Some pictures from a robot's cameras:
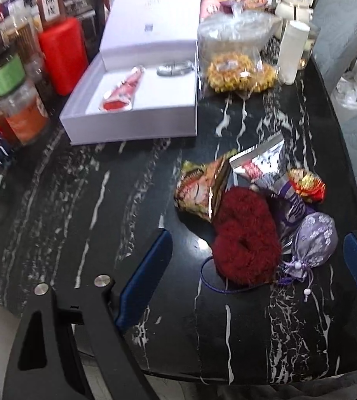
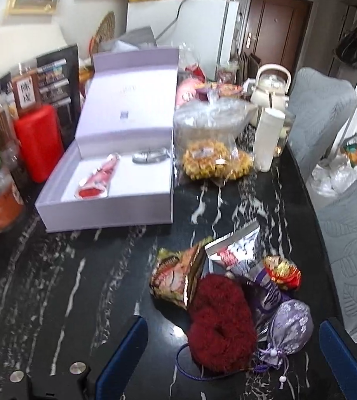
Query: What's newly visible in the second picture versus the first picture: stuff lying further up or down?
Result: up
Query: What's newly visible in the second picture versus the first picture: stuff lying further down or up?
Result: up
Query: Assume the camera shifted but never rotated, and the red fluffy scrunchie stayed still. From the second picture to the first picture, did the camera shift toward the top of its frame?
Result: no
